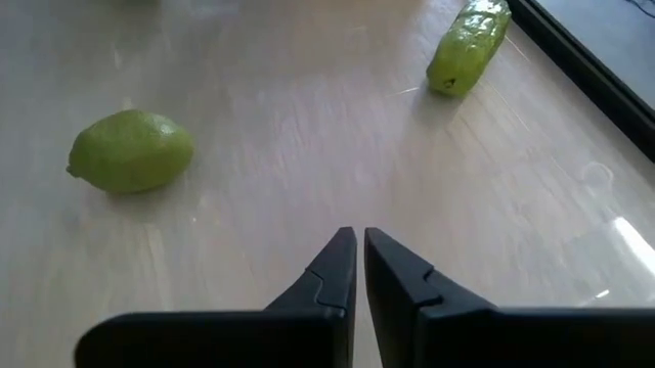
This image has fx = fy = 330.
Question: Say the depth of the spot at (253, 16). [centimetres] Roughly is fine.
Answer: ~29cm

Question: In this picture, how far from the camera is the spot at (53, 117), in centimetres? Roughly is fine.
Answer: ~22cm

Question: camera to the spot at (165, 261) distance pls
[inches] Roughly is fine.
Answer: ~7in

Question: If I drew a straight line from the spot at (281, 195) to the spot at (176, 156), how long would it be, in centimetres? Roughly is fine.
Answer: ~6cm

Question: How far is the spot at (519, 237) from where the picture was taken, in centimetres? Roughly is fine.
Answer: ~22cm

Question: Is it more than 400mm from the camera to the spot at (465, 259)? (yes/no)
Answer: no

